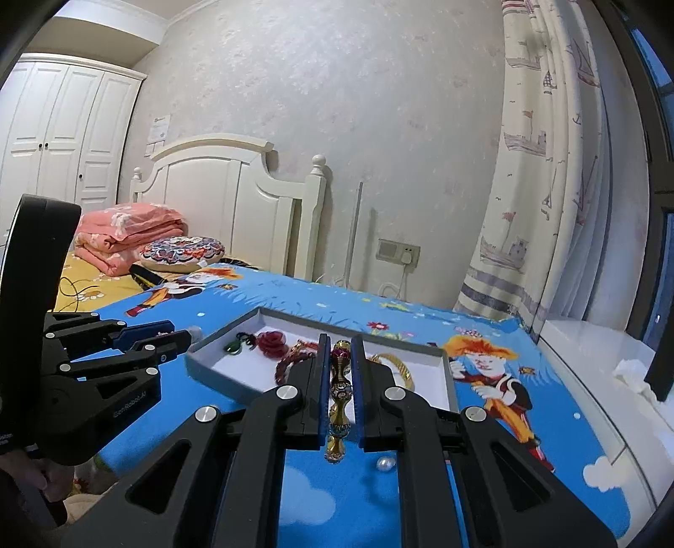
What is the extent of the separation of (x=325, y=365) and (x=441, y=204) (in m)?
1.02

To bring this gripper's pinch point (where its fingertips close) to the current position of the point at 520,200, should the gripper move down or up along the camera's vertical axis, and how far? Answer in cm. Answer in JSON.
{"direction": "up", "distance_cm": 27.0}

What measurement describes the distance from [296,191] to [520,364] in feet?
3.32

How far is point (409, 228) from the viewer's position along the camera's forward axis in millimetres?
1026

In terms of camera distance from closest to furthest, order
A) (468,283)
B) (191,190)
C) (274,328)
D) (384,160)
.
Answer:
(274,328), (468,283), (384,160), (191,190)

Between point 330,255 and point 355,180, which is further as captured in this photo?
point 330,255

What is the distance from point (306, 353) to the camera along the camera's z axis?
317 millimetres

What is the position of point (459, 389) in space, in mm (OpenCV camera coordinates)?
(161, 148, 300)

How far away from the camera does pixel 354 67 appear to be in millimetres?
927

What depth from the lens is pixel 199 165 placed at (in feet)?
3.92

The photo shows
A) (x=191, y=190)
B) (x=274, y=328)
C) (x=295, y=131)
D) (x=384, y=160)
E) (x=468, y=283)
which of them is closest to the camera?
(x=274, y=328)

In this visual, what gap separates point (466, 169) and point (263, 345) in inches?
39.64

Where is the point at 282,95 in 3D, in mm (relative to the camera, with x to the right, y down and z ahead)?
(-286, -916, 1049)

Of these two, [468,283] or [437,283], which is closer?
[468,283]

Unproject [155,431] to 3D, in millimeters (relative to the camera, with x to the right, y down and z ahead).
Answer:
(-168, 140, 162)

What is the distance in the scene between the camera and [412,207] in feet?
3.30

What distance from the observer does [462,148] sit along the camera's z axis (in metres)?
0.89

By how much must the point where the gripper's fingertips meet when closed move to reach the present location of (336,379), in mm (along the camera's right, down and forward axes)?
(-2, 9, -16)

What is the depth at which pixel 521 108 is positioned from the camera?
560 millimetres

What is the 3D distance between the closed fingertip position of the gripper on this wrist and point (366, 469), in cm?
13.6

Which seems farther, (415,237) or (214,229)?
(214,229)

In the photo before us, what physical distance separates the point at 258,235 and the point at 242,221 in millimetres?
115

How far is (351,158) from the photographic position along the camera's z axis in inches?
40.49

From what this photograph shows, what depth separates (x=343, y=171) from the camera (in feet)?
3.44

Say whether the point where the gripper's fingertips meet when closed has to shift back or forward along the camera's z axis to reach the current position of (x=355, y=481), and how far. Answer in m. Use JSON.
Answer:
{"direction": "forward", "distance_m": 0.035}

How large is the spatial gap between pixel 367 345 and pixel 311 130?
1.04 metres

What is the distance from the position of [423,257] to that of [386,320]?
61.7 cm
